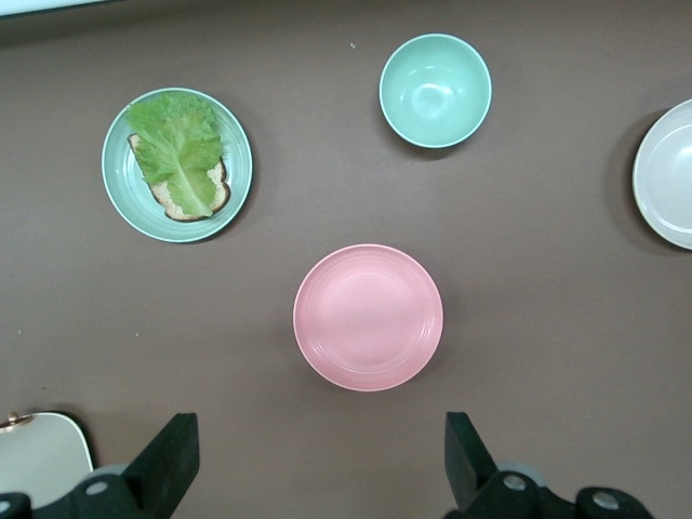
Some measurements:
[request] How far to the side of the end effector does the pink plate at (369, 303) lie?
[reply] Right by 37 millimeters
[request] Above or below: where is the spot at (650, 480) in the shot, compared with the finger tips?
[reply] Below
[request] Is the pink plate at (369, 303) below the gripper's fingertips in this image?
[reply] No
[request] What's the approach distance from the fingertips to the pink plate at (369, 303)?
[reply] 412 millimeters
